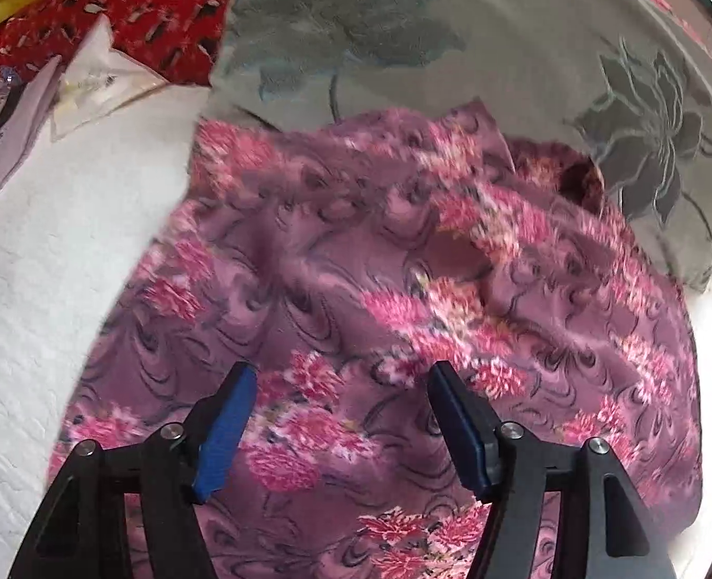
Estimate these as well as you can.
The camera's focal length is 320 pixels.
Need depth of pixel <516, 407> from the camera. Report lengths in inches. Depth: 4.3 inches.
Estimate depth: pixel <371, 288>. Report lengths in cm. About 12.4 centimetres.
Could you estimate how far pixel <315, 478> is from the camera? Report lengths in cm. Somewhere near 9.6 centimetres.
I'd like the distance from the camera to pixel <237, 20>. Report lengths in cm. About 15.6 centimetres.
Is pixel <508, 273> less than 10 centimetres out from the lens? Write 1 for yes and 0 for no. 0
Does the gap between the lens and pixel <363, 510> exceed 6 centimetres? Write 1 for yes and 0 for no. 1
